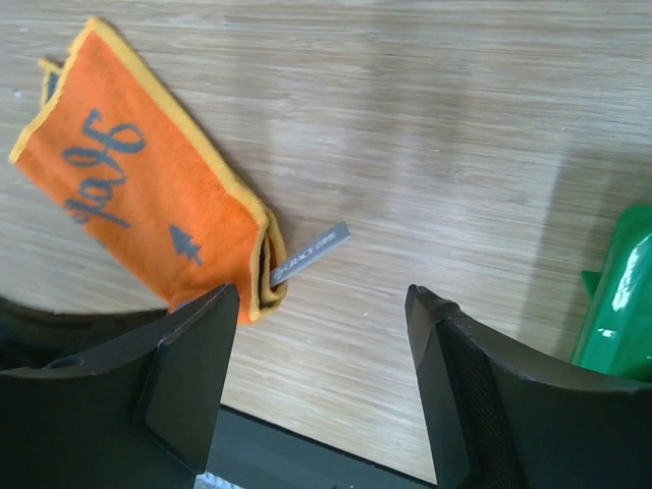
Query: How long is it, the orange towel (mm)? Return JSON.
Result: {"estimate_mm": 241}
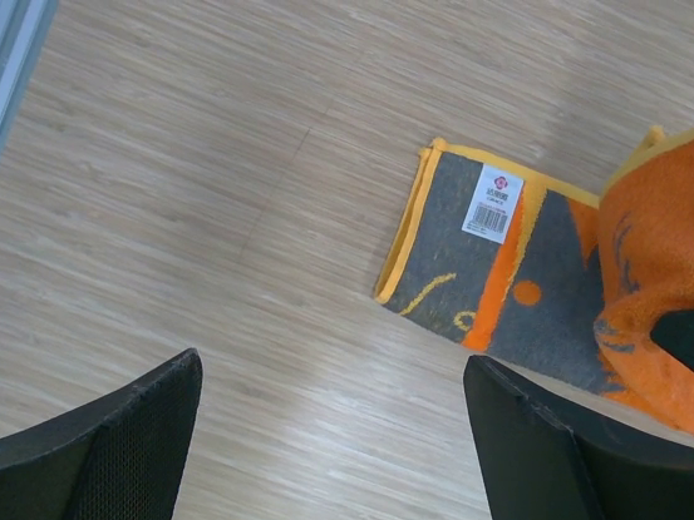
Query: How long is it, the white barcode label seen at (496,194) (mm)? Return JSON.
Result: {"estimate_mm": 47}
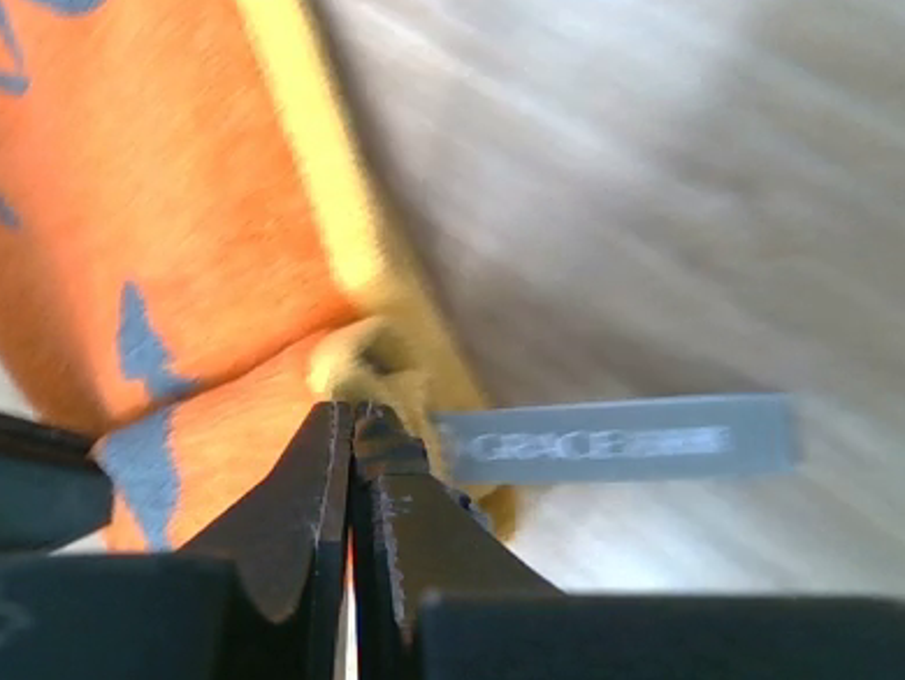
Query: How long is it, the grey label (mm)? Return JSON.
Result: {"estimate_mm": 54}
